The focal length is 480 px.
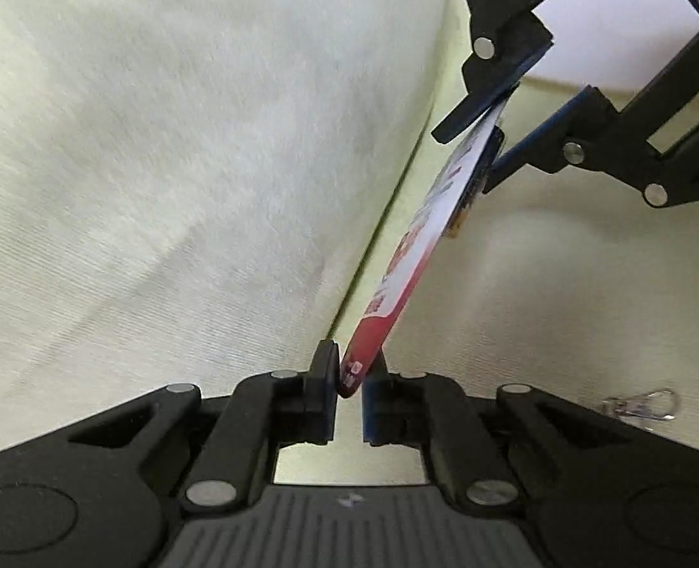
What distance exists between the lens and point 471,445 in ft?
0.256

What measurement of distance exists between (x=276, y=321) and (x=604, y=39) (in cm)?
27.6

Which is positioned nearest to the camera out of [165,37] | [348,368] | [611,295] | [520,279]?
[348,368]

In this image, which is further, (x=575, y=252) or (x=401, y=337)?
(x=401, y=337)

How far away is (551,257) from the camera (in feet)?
0.774

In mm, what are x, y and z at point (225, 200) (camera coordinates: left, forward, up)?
(54, 203, 36)

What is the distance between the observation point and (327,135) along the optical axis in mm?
231

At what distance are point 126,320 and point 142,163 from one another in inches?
2.56

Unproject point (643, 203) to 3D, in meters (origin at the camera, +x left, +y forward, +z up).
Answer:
(-0.151, 0.211, 0.039)

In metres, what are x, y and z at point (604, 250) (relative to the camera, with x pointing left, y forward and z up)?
(-0.128, 0.217, 0.015)

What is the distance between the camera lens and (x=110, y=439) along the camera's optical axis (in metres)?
0.083

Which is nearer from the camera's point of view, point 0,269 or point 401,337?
point 0,269

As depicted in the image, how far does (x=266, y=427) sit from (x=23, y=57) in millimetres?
159

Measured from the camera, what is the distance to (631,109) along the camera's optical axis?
0.104 meters

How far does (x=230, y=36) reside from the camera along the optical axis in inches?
7.27

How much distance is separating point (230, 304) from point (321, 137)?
9.2cm

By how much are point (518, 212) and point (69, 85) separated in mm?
235

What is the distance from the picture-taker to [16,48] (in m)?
0.131

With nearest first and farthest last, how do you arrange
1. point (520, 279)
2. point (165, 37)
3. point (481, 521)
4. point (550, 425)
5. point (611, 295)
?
1. point (481, 521)
2. point (550, 425)
3. point (165, 37)
4. point (611, 295)
5. point (520, 279)

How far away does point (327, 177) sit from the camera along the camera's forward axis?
0.778 ft

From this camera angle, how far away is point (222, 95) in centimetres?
19.0

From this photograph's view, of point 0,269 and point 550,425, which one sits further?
point 0,269

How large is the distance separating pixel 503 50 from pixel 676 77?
5.5 cm
